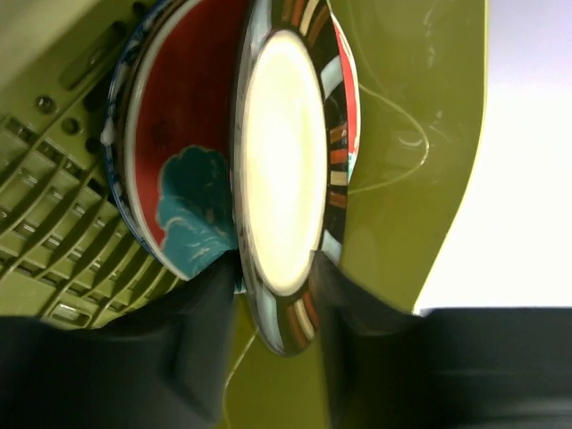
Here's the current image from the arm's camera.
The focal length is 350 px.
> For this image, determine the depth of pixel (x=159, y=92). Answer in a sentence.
Measured from the camera, pixel (x=159, y=92) is 0.172 m away.
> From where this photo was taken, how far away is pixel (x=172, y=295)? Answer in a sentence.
Pixel (x=172, y=295) appears at a camera distance of 0.094 m.
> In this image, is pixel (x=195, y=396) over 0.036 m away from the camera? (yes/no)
Yes.
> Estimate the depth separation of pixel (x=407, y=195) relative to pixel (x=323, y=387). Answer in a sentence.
With pixel (x=323, y=387) set to zero depth, pixel (x=407, y=195) sits at 0.046 m.
